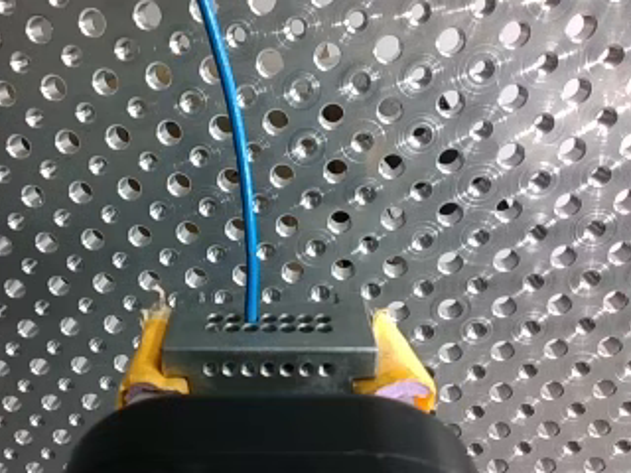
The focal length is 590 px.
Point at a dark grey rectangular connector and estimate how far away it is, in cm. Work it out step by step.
Location: (298, 353)
Edges: (164, 347), (375, 347)
Span in the image = 375 − 164 = 211 px
Physical span ≈ 3.9 cm
Depth = focal length × physical span ÷ span in the image = 590 × 3.9 ÷ 211 = 10.9 cm
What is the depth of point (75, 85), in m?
0.22
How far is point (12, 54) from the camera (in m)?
0.22
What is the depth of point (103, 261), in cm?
24.6
